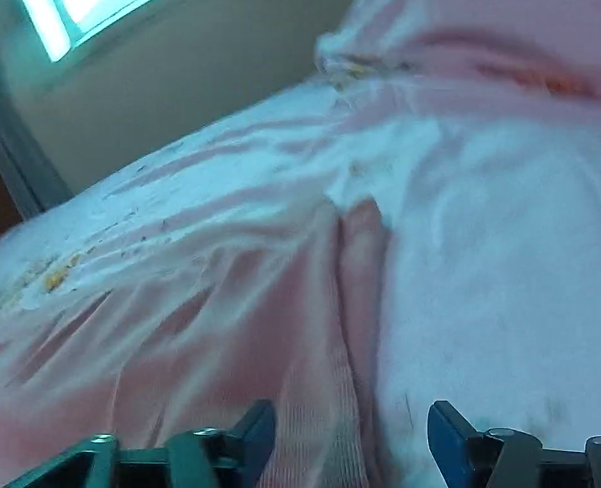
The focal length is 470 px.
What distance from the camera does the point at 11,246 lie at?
1022 mm

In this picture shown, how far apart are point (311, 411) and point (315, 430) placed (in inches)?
0.41

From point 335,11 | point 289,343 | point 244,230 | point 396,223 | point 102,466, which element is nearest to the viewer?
point 102,466

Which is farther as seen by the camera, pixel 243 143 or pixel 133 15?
pixel 133 15

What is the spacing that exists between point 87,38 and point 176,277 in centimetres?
167.8

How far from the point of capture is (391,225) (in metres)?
0.283

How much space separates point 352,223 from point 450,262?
0.261 ft

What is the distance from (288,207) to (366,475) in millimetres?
235

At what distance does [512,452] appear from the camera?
0.077 meters

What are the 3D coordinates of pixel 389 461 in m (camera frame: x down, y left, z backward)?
(0.077, -0.031, -0.154)

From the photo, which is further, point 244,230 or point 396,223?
point 244,230

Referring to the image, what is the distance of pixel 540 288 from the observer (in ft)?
0.627

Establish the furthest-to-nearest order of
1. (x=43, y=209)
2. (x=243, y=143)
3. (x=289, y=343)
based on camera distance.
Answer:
(x=43, y=209)
(x=243, y=143)
(x=289, y=343)

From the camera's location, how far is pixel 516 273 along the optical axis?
206 mm

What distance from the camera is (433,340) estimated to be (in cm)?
19.5

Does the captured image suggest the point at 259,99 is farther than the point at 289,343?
Yes

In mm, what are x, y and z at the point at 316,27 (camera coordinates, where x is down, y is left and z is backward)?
(-732, -38, -1477)

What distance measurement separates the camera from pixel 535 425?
139 mm

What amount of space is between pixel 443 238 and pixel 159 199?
0.450 metres

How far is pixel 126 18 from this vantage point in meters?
1.535

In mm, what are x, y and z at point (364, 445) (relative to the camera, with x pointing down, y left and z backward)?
(73, -22, -160)

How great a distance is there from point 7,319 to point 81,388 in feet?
1.223

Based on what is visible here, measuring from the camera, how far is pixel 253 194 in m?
0.434
